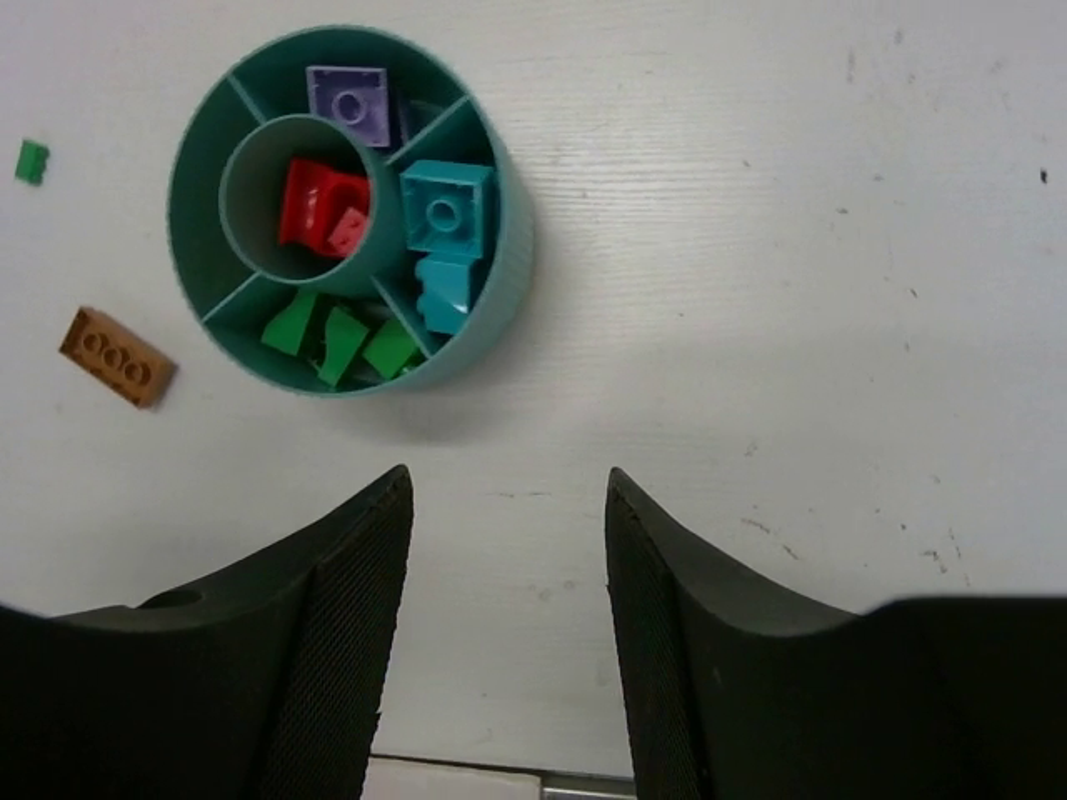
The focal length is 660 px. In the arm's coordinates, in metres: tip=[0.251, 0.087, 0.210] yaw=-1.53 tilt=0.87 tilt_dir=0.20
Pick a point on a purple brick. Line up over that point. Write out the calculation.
Purple brick: at (350, 95)
Spot straight below the gripper: (593, 428)
Offset right in the picture ≈ -0.098 m
Offset up in the picture ≈ 0.147 m
Picture right, in the arm's axes = (cos(yaw), sin(yaw)) = (cos(-1.53), sin(-1.53)) = (0.041, -0.999)
Picture up, in the arm's axes = (-sin(yaw), cos(yaw)) = (0.999, 0.041)
Move = offset right × picture right + offset up × picture up = -0.098 × (0.041, -0.999) + 0.147 × (0.999, 0.041) = (0.143, 0.104) m
Target = tip + move = (0.251, 0.087) + (0.143, 0.104) = (0.394, 0.191) m
Distance to move = √(0.143² + 0.104²) = 0.177 m
Lined up before moving (within 0.02 m)? 0.177 ≥ 0.02, so no
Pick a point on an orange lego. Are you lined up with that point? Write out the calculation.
Orange lego: at (109, 350)
Spot straight below the gripper: (593, 428)
Offset right in the picture ≈ -0.285 m
Offset up in the picture ≈ 0.042 m
Picture right, in the arm's axes = (cos(yaw), sin(yaw)) = (cos(-1.53), sin(-1.53)) = (0.041, -0.999)
Picture up, in the arm's axes = (-sin(yaw), cos(yaw)) = (0.999, 0.041)
Move = offset right × picture right + offset up × picture up = -0.285 × (0.041, -0.999) + 0.042 × (0.999, 0.041) = (0.030, 0.286) m
Target = tip + move = (0.251, 0.087) + (0.030, 0.286) = (0.281, 0.373) m
Distance to move = √(0.030² + 0.286²) = 0.288 m
Lined up (within 0.02 m)? 0.288 ≥ 0.02, so no
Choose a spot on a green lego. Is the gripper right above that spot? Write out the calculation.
Green lego: at (30, 165)
Spot straight below the gripper: (593, 428)
Offset right in the picture ≈ -0.336 m
Offset up in the picture ≈ 0.153 m
Picture right, in the arm's axes = (cos(yaw), sin(yaw)) = (cos(-1.53), sin(-1.53)) = (0.041, -0.999)
Picture up, in the arm's axes = (-sin(yaw), cos(yaw)) = (0.999, 0.041)
Move = offset right × picture right + offset up × picture up = -0.336 × (0.041, -0.999) + 0.153 × (0.999, 0.041) = (0.139, 0.342) m
Target = tip + move = (0.251, 0.087) + (0.139, 0.342) = (0.390, 0.429) m
Distance to move = √(0.139² + 0.342²) = 0.369 m
Lined up (within 0.02 m)? 0.369 ≥ 0.02, so no
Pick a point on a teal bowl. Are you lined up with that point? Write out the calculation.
Teal bowl: at (269, 84)
Spot straight below the gripper: (593, 428)
Offset right in the picture ≈ -0.133 m
Offset up in the picture ≈ 0.152 m
Picture right, in the arm's axes = (cos(yaw), sin(yaw)) = (cos(-1.53), sin(-1.53)) = (0.041, -0.999)
Picture up, in the arm's axes = (-sin(yaw), cos(yaw)) = (0.999, 0.041)
Move = offset right × picture right + offset up × picture up = -0.133 × (0.041, -0.999) + 0.152 × (0.999, 0.041) = (0.146, 0.139) m
Target = tip + move = (0.251, 0.087) + (0.146, 0.139) = (0.397, 0.226) m
Distance to move = √(0.146² + 0.139²) = 0.202 m
Lined up (within 0.02 m)? 0.202 ≥ 0.02, so no
